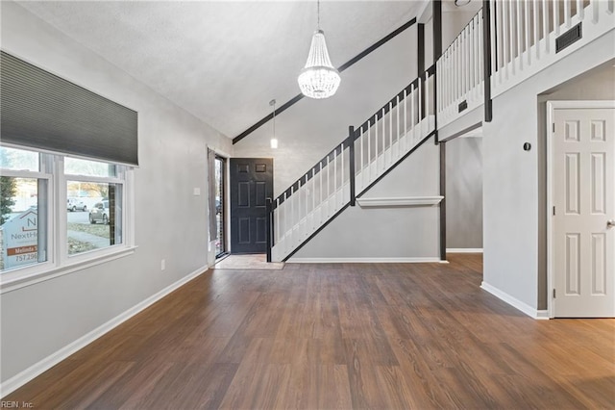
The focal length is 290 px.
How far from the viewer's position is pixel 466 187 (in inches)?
259

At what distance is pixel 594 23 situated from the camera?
2.21 metres

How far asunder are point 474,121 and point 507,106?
0.76 m

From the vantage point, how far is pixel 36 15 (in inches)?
83.7

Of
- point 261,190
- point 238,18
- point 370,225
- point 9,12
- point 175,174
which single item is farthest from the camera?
point 261,190

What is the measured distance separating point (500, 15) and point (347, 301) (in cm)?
393

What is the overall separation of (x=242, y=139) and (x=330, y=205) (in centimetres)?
266

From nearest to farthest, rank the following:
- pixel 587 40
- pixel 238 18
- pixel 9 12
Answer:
pixel 9 12
pixel 587 40
pixel 238 18

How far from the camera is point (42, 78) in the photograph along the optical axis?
2.16m

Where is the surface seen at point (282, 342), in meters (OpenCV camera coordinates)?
(-0.22, 1.21, 2.59)

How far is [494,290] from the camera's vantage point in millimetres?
3760

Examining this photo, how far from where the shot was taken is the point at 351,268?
5.33m

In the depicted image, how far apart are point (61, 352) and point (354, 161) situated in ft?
15.8

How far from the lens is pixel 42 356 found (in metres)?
2.15

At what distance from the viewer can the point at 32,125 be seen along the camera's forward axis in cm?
205

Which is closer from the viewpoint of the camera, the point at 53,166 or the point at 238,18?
the point at 53,166

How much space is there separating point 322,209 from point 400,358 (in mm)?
3675

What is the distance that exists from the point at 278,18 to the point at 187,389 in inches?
160

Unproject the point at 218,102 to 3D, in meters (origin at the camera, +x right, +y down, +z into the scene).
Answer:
(-1.43, -1.65, 4.73)

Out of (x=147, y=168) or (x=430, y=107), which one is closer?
(x=147, y=168)

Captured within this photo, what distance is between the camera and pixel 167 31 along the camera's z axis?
2.88 m

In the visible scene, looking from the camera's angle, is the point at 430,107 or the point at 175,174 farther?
the point at 430,107

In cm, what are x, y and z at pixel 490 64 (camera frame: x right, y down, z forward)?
(231, -178, 372)
